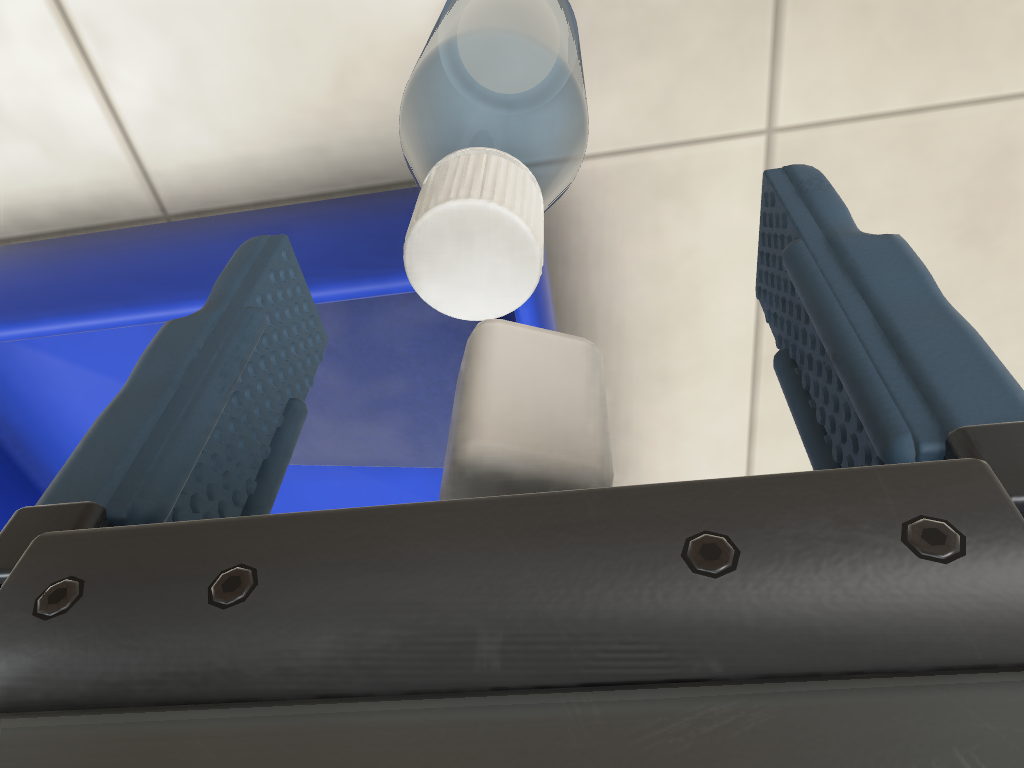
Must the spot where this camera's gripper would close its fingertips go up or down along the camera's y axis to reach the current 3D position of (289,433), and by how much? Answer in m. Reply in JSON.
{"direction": "down", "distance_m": 0.035}

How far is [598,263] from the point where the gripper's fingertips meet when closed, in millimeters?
233

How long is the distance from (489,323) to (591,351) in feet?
0.06

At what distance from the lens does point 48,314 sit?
306 mm

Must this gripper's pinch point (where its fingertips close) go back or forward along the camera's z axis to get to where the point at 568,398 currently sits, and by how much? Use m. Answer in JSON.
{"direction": "back", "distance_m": 0.032}

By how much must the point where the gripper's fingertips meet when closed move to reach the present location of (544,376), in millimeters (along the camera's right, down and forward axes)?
(3, 24, -29)

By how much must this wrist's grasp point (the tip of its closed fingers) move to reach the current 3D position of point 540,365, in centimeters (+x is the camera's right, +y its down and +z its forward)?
(0.2, 2.2, -2.7)

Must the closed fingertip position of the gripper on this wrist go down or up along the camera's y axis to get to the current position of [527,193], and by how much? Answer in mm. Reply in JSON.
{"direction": "up", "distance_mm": 19}

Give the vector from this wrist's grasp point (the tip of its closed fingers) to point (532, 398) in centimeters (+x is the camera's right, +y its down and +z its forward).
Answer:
(0.1, 2.8, -3.4)

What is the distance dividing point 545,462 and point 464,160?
9.2cm

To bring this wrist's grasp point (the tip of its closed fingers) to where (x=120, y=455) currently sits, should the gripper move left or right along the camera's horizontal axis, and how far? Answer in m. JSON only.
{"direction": "left", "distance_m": 0.057}

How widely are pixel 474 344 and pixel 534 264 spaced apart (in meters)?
0.04

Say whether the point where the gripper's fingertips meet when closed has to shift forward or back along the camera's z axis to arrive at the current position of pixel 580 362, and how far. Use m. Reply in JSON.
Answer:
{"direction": "back", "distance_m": 0.024}

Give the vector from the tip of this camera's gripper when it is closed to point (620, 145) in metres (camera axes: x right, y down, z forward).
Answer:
(0.048, -0.086, 0.185)

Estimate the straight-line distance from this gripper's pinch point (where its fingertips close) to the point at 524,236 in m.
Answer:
0.01

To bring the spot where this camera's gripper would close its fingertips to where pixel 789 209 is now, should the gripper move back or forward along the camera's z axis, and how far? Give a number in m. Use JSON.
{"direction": "back", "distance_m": 0.028}

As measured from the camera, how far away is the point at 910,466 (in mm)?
65

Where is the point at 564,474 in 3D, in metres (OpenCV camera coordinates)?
(0.008, 0.014, 0.107)

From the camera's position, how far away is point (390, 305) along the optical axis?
358mm

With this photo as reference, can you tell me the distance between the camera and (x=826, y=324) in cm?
10.0
